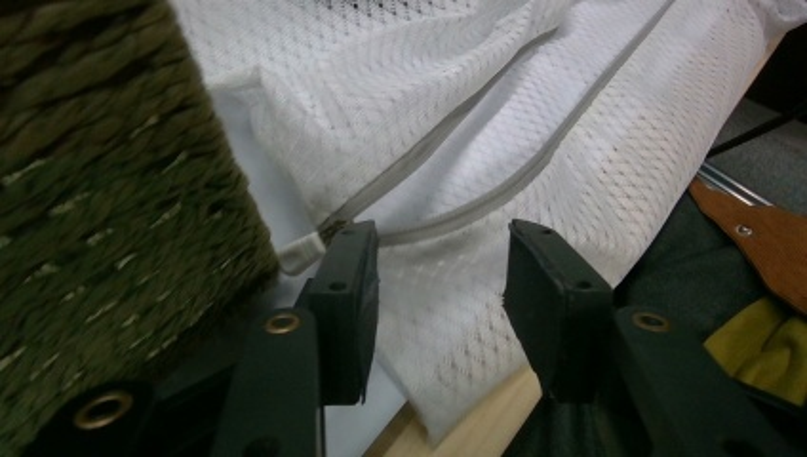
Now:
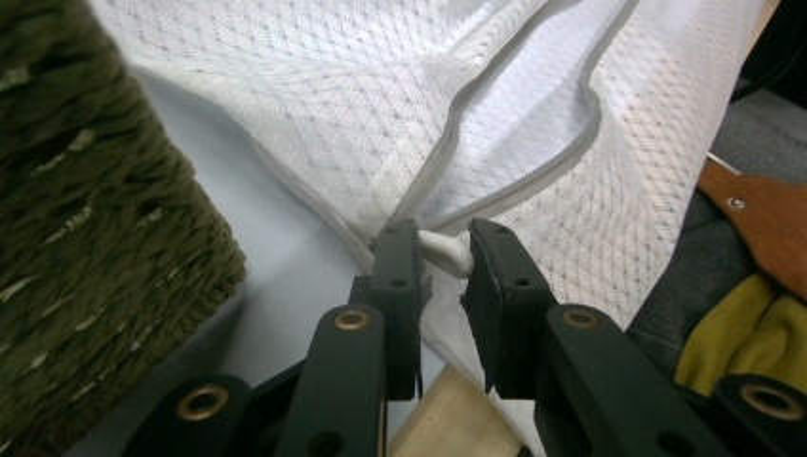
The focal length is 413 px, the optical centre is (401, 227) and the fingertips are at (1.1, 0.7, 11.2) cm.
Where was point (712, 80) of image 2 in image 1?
[696, 134]
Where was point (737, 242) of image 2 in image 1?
[745, 267]
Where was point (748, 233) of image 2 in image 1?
[757, 258]
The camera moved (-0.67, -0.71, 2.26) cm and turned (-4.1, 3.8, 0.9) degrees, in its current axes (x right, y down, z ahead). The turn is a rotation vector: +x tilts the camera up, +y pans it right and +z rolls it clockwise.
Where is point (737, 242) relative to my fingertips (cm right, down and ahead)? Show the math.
Same point in image 1: (745, 267)
Lens distortion: small
Corrected for the turn = (745, 267) rotated by (4.1, -3.8, -0.9) degrees = (700, 231)
Shift in x = 700 − 737 = -37 px
Pixels from centre = 700 − 401 = 299 px
Depth = (focal length × move right − pixels from centre × move ahead) ÷ shift = (413 × (-0.67) − 299 × 2.26) ÷ (-37) = (-276.71 − 675.74) ÷ (-37) = -952.45 ÷ (-37) = 25.7 cm
Right of the camera ≈ 21.1 cm
Down from the camera ≈ 1.0 cm
Offset = (right, down, depth) − fingertips = (21.1, 1.0, 25.7) − (1.1, 0.7, 11.2) = (20.0, 0.3, 14.5) cm
Would closing now pinch that exact spot? no
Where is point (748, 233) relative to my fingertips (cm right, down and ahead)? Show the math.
Same point in image 1: (757, 258)
Lens distortion: small
Corrected for the turn = (757, 258) rotated by (4.1, -3.8, -0.9) degrees = (711, 222)
Shift in x = 711 − 748 = -37 px
Pixels from centre = 711 − 401 = 310 px
Depth = (focal length × move right − pixels from centre × move ahead) ÷ shift = (413 × (-0.67) − 310 × 2.26) ÷ (-37) = (-276.71 − 700.6) ÷ (-37) = -977.31 ÷ (-37) = 26.4 cm
Right of the camera ≈ 22.5 cm
Down from the camera ≈ 0.4 cm
Offset = (right, down, depth) − fingertips = (22.5, 0.4, 26.4) − (1.1, 0.7, 11.2) = (21.4, -0.3, 15.2) cm
Would closing now pinch that exact spot? no
